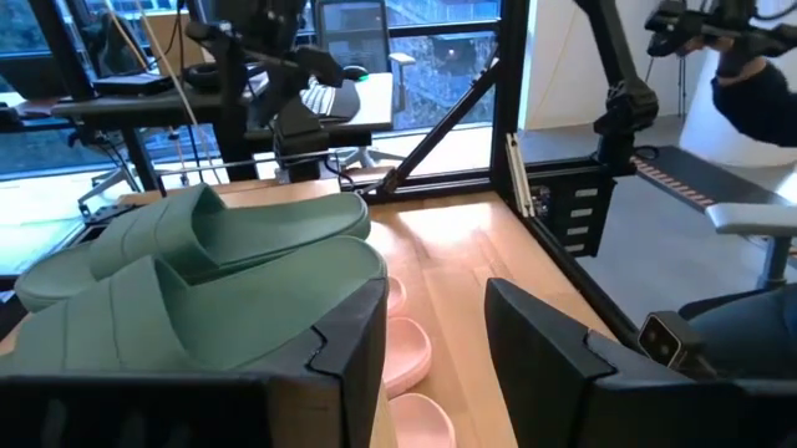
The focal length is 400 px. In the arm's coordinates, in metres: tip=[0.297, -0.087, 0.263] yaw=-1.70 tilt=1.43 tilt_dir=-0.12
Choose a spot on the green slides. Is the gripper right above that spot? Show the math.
Green slides: pixel (198, 269)
Where the gripper would land: below the picture
Error right in the picture ≈ -0.165 m
Error up in the picture ≈ 0.159 m
Picture right, in the arm's axes = (cos(yaw), sin(yaw)) = (cos(-1.70), sin(-1.70)) = (-0.129, -0.992)
Picture up, in the arm's axes = (-sin(yaw), cos(yaw)) = (0.992, -0.129)
Move = error right · picture right + error up · picture up = -0.165 · (-0.129, -0.992) + 0.159 · (0.992, -0.129) = (0.179, 0.143) m
New position = tip + move = (0.297, -0.087) + (0.179, 0.143) = (0.476, 0.056) m
Length of the move = √(0.179² + 0.143²) = 0.229 m
Lined up (within 0.02 m)? 0.229 ≥ 0.02, so no
